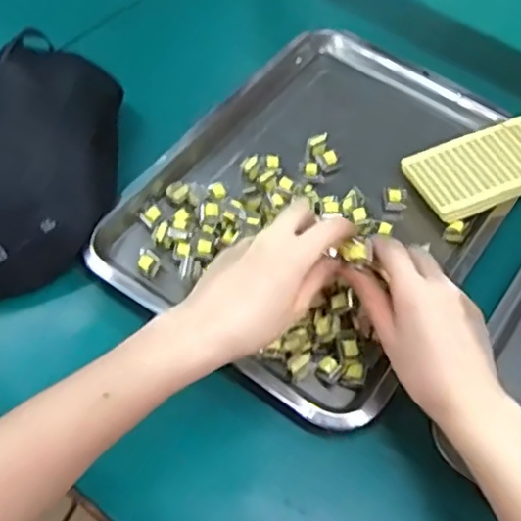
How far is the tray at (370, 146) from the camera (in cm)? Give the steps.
Edges: (451, 80), (248, 378)
True size: about 33.1 cm
Size in the image = sqrt((451 - 248)^2 + (378 - 80)^2) = 361 px
Focal length: about 630 px
Distance = focal length * true size / size in the image = 630 * 33.1 / 361 = 57.8 cm
